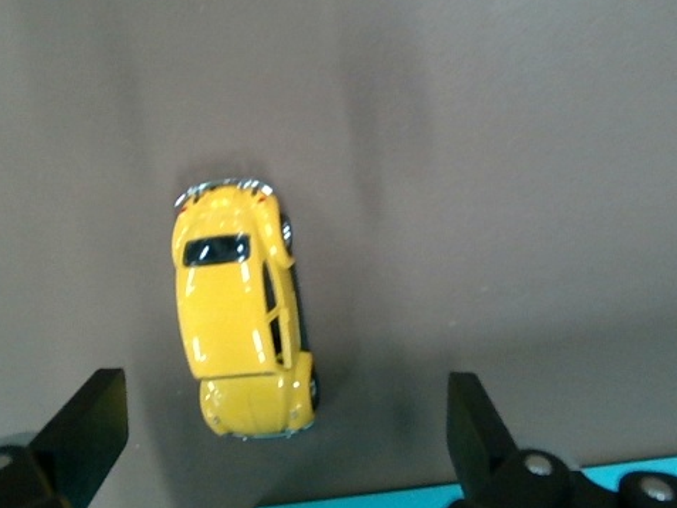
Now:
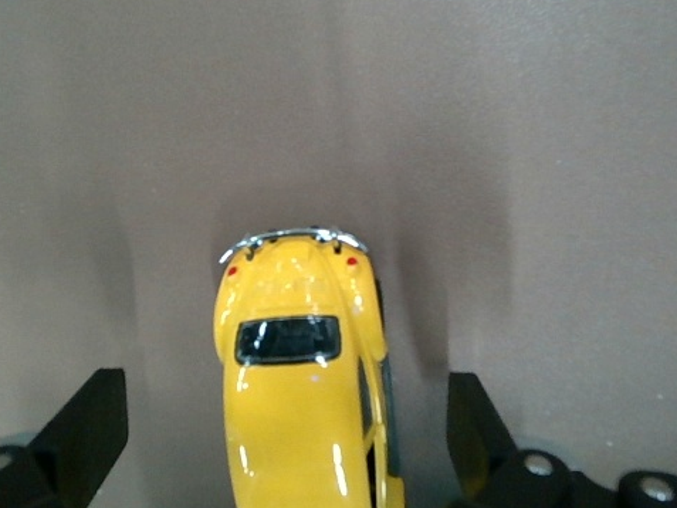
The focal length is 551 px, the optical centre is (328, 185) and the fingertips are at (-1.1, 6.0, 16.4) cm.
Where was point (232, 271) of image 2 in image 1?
[183, 210]
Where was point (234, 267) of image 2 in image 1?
[186, 207]
